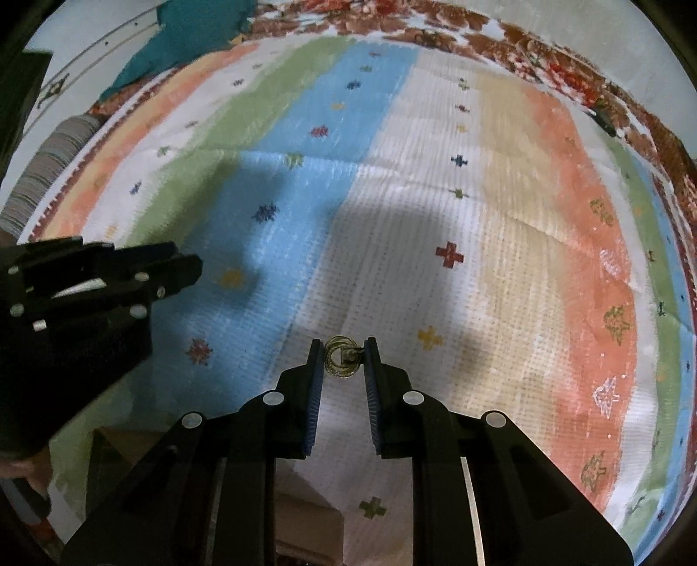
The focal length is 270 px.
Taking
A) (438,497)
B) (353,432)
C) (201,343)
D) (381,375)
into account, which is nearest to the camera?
(438,497)

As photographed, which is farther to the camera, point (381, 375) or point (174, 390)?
point (174, 390)

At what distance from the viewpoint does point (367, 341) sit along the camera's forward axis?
0.361 feet

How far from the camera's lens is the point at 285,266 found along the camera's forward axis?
0.592 feet

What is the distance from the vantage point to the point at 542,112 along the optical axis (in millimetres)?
272

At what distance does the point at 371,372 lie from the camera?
0.10 meters

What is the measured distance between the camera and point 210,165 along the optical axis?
22.6 cm

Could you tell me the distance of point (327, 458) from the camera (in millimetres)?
133

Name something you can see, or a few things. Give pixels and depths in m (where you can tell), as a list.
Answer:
- striped cloth [479,173]: 0.208 m
- gold ornate ring [341,357]

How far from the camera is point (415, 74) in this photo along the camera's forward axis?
0.959 feet

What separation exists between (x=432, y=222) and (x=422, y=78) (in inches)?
10.74

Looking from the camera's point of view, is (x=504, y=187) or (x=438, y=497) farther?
(x=504, y=187)

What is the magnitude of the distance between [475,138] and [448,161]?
0.203 ft

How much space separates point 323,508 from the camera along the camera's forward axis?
0.393ft

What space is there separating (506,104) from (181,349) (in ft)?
1.56

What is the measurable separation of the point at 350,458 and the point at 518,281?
164mm

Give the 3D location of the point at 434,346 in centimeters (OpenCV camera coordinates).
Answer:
(5.3, 3.8, 15.4)

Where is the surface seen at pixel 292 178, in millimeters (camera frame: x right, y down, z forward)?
(-46, -89, 211)
